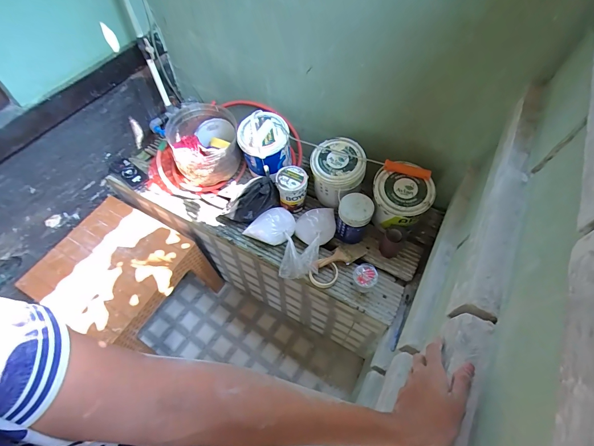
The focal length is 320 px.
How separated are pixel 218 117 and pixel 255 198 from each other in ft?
1.127

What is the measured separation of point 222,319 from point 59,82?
1.128 meters

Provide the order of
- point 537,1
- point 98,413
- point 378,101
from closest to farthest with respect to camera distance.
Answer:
point 98,413
point 537,1
point 378,101

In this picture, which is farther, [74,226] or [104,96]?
[74,226]

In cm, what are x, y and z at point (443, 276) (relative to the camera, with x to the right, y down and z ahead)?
(36.6, 13.3, 79.6)

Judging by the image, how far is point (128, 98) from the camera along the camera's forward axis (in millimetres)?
1164

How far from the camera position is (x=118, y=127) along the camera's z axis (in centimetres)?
118.9

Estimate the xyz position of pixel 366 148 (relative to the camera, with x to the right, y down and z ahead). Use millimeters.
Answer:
(244, -262, 1115)

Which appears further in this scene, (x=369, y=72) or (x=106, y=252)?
(x=106, y=252)

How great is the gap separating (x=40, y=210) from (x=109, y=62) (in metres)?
0.537

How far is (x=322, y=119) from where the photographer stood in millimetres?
1113

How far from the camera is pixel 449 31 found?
28.58 inches

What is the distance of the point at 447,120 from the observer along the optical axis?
2.837ft

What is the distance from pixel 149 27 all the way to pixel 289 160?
653mm

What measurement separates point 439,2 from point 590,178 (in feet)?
1.959

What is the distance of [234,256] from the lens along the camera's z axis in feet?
4.015

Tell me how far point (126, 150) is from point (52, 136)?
312mm

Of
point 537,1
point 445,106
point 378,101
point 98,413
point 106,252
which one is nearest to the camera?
point 98,413

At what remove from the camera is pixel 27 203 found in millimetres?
1017

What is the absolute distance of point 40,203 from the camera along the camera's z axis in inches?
41.59

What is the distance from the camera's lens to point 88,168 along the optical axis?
114.8 cm

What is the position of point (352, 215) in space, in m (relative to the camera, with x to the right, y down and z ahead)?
(0.175, -0.022, 1.005)

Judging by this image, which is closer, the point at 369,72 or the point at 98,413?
the point at 98,413
